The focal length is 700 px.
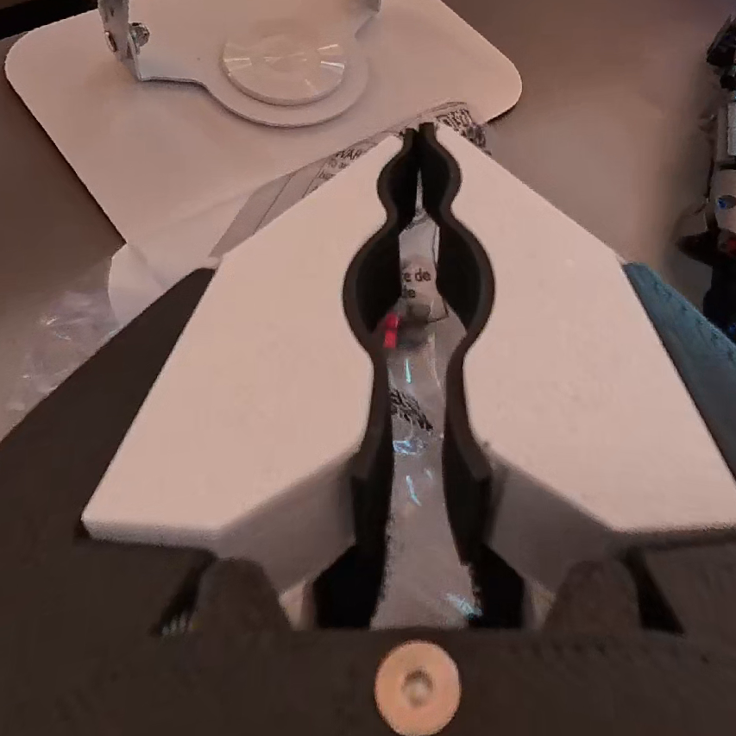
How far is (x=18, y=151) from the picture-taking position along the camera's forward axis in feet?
0.995

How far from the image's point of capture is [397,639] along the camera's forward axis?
0.058 meters

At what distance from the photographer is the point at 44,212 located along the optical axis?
29.3cm

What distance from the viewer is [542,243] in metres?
0.096

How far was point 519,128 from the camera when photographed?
0.345m

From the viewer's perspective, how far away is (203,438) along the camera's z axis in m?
0.077
